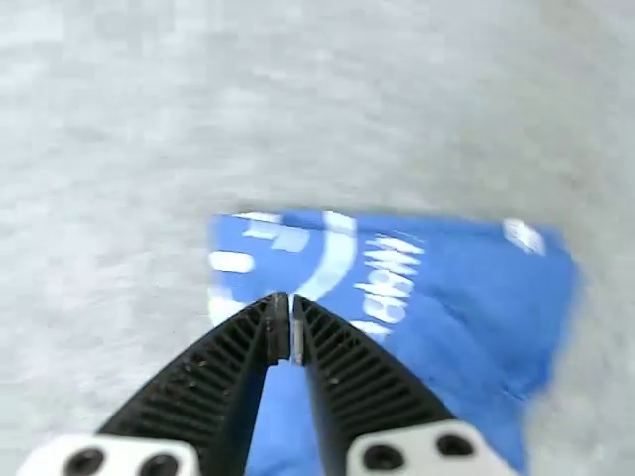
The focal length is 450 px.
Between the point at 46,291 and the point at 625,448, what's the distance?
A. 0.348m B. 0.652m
A

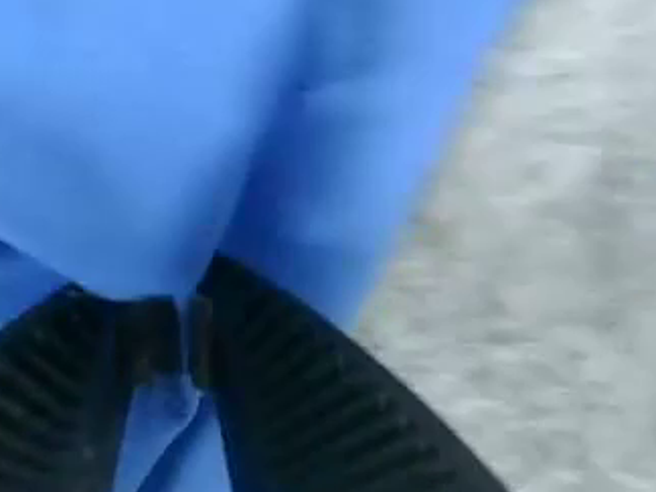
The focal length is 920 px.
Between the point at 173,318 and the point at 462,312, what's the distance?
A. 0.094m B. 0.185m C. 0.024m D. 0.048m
D

